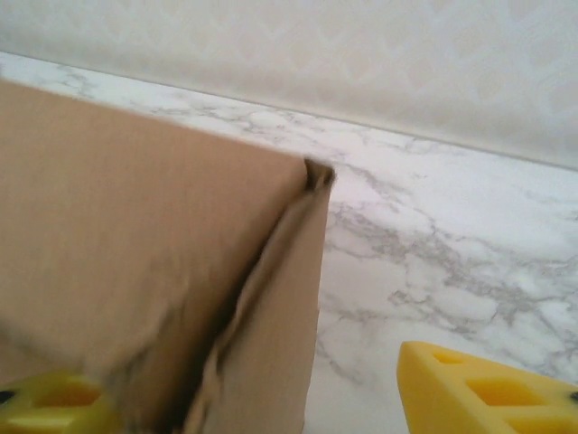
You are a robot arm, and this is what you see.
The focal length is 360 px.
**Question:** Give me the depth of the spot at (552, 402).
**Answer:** 6.1 centimeters

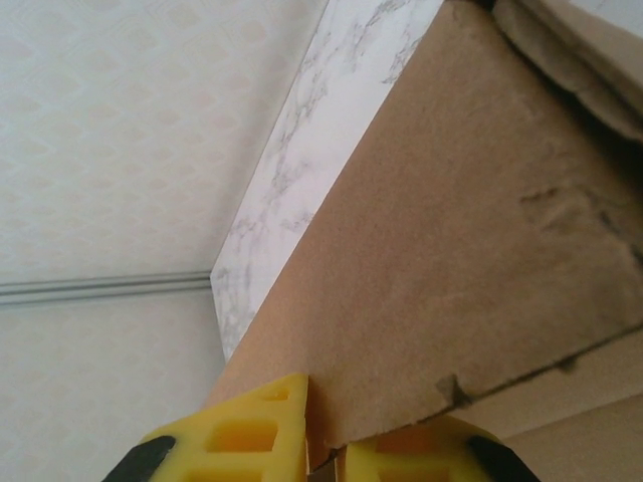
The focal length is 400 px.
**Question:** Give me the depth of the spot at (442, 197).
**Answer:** 6.3 centimeters

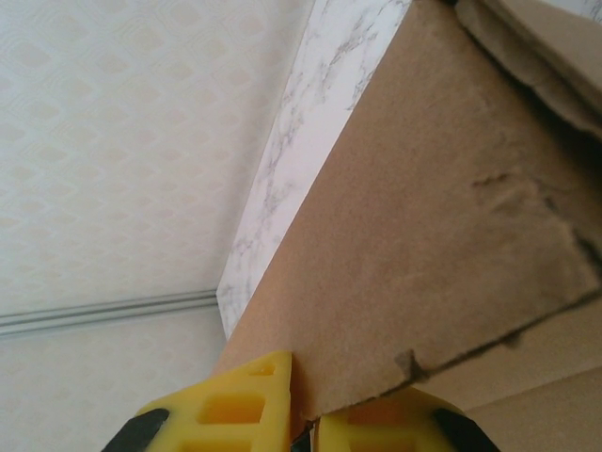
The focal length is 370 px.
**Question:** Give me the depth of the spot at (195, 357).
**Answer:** 79.6 centimeters

